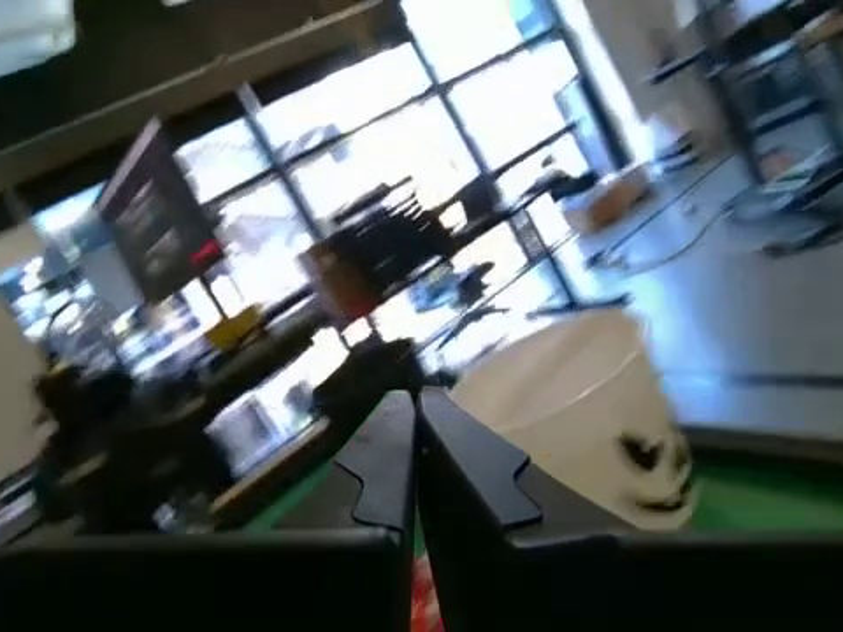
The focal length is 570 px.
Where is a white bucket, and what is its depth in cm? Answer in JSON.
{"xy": [543, 395], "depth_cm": 45.2}
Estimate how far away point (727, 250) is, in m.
3.232
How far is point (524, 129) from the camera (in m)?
4.637
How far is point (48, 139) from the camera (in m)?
3.441
